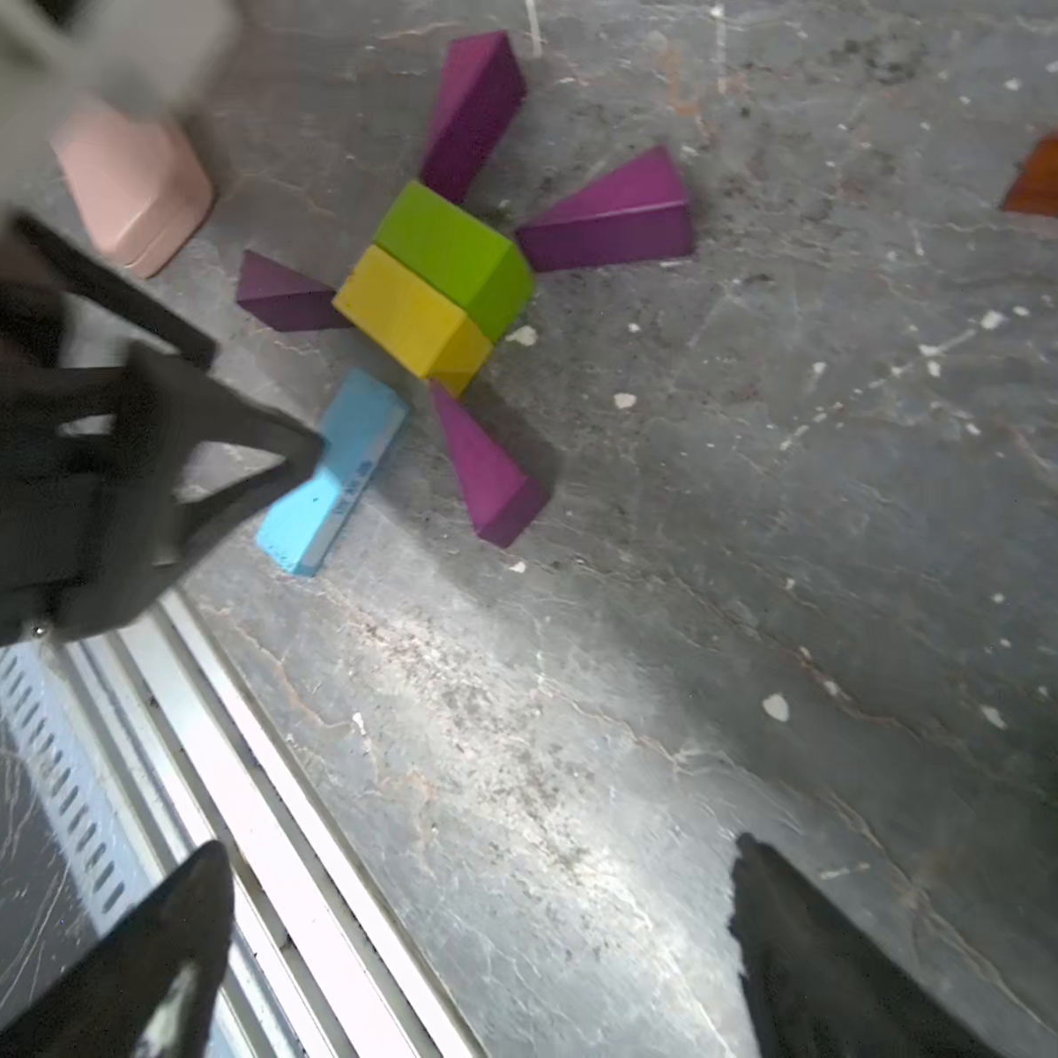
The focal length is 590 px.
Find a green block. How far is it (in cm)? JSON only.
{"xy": [433, 236], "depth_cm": 23.5}
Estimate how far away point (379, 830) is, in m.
0.234
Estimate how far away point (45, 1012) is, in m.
0.063
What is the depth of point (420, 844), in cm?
22.7
